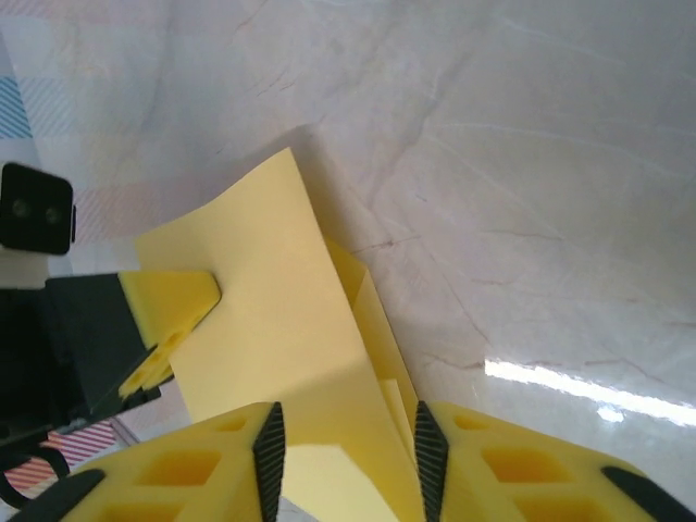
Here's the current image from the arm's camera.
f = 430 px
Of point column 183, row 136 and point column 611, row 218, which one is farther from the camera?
point column 183, row 136
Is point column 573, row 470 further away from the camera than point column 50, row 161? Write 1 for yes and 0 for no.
0
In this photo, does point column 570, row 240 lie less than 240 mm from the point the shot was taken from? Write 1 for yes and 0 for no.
1
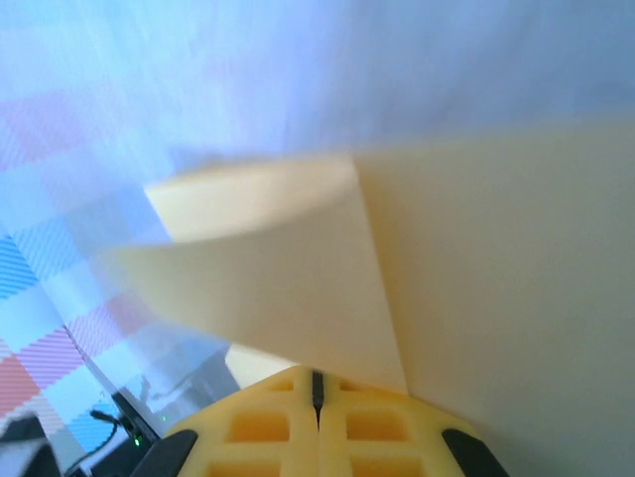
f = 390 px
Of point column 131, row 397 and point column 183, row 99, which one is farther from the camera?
point column 131, row 397
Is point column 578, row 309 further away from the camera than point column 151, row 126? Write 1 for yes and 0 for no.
0
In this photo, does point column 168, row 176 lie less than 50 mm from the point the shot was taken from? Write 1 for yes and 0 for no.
0
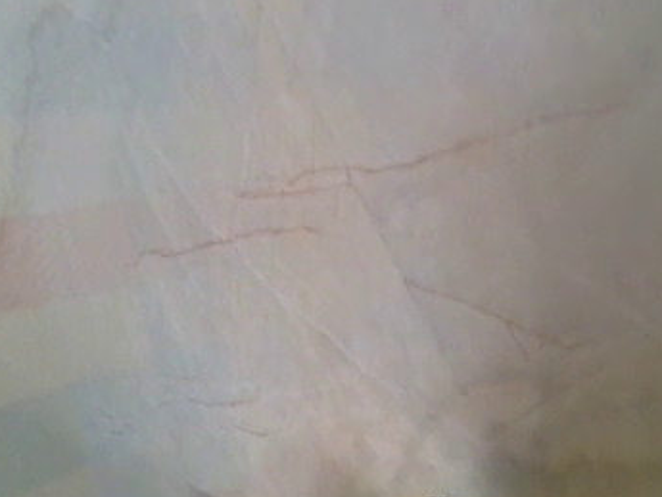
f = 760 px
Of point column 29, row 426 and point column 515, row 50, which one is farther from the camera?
point column 29, row 426
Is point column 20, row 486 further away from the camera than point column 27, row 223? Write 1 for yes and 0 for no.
1
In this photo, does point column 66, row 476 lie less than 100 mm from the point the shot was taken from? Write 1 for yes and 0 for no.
0
